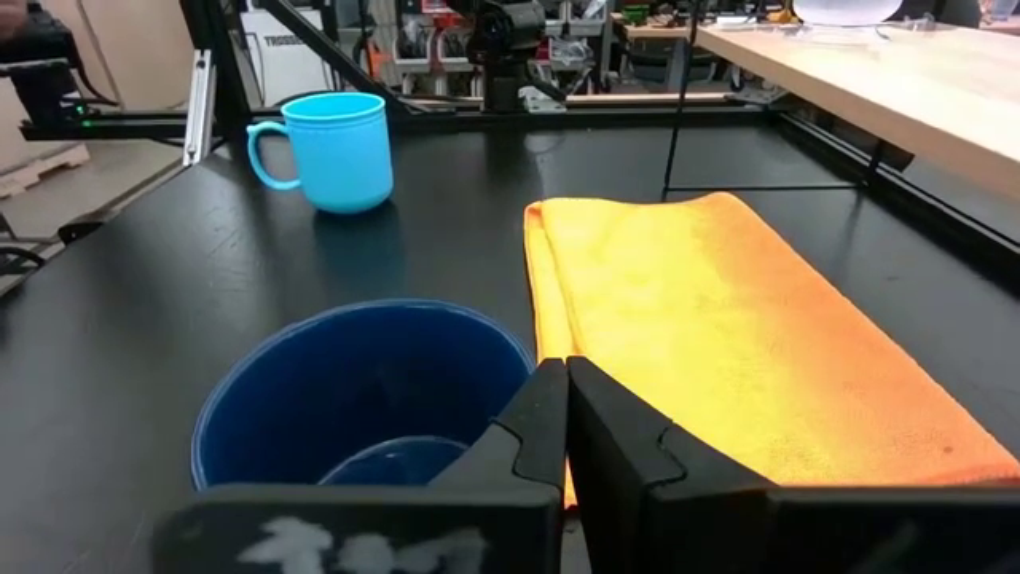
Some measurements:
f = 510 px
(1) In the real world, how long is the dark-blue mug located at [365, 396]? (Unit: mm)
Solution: about 111 mm
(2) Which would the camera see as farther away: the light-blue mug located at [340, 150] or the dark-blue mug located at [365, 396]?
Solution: the light-blue mug
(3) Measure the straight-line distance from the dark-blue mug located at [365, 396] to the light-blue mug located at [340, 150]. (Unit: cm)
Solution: about 27.7 cm
